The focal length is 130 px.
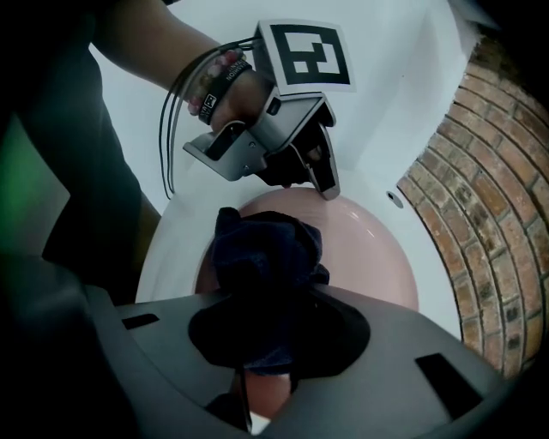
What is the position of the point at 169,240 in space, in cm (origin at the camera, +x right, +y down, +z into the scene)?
(-14.3, 3.0, 14.1)

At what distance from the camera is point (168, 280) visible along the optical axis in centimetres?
11.4

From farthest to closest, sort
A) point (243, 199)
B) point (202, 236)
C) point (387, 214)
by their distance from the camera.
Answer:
point (387, 214) > point (243, 199) > point (202, 236)

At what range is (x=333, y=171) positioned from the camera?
12.1 cm

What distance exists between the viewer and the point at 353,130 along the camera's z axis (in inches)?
10.43

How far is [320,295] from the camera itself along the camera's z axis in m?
0.077

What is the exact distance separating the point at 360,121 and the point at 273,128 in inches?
12.99

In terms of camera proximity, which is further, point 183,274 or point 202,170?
point 202,170

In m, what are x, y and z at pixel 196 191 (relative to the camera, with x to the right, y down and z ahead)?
(-0.138, -0.045, 0.196)

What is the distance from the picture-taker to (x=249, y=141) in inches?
3.31

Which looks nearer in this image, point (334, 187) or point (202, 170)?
point (334, 187)

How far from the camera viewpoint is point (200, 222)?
0.543ft

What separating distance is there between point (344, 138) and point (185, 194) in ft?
1.244

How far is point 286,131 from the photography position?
0.244 ft

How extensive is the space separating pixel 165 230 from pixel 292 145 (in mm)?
193

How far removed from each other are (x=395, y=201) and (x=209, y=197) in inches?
17.84

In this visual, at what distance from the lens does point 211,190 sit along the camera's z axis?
0.202m
